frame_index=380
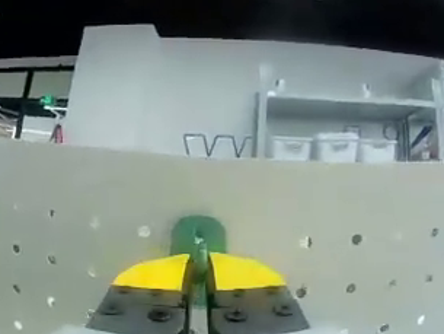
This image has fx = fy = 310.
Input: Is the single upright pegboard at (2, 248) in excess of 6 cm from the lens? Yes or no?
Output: Yes
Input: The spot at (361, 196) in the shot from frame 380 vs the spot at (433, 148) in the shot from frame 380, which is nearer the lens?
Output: The spot at (361, 196) in the shot from frame 380
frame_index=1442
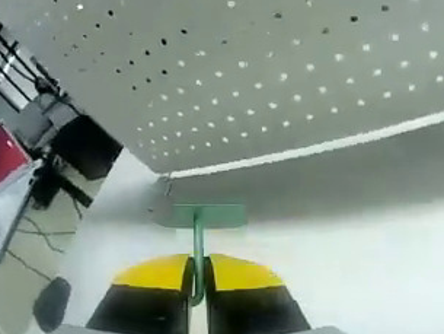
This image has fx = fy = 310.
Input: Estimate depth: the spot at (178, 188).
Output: 43.6 cm
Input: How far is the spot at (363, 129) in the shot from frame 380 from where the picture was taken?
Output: 267.9 cm
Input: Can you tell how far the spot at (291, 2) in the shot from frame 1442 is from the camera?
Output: 19.2 cm
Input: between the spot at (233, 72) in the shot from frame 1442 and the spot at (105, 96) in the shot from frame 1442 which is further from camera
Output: The spot at (105, 96) in the shot from frame 1442
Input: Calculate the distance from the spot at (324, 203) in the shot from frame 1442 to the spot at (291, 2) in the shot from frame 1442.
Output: 17.7 cm
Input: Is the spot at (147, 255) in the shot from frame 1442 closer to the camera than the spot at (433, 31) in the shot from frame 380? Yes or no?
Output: Yes
